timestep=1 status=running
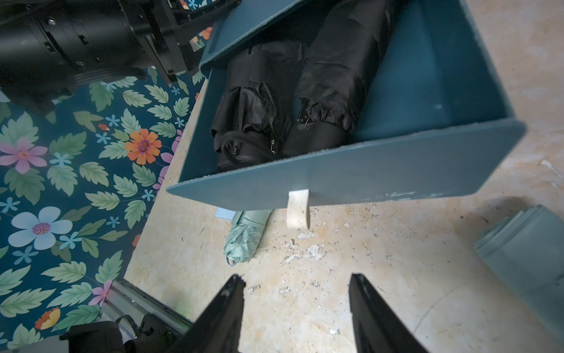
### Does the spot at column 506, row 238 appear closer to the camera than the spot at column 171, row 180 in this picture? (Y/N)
Y

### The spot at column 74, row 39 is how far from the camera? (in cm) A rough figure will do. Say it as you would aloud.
fifteen centimetres

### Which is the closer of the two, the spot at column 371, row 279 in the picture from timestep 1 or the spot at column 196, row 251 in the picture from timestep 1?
the spot at column 371, row 279 in the picture from timestep 1

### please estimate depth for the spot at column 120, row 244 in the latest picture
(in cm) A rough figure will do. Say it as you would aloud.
fifty-seven centimetres

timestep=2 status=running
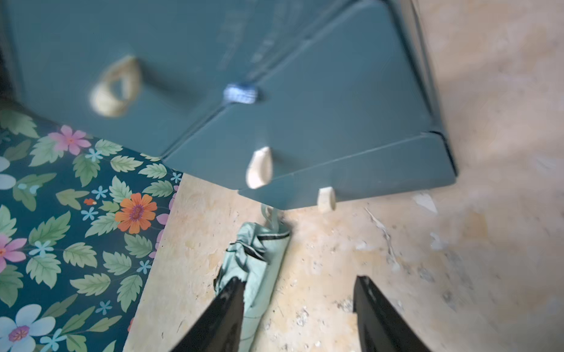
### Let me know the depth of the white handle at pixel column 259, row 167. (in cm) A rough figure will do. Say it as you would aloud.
twelve centimetres

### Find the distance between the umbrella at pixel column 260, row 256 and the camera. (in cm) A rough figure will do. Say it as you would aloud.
twenty-two centimetres

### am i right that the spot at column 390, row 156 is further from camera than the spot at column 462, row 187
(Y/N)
N

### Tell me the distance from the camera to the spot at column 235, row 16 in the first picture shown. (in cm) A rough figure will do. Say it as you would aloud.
eighteen centimetres

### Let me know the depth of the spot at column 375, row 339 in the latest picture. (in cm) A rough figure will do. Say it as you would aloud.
seven centimetres

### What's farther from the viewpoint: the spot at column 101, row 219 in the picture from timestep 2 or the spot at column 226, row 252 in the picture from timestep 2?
the spot at column 101, row 219 in the picture from timestep 2

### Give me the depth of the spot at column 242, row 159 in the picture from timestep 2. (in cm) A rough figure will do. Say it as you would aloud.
fourteen centimetres

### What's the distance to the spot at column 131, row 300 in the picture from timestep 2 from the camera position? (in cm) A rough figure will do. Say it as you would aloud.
fifty-seven centimetres

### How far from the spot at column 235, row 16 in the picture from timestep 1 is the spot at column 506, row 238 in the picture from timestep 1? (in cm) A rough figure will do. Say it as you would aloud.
thirty centimetres

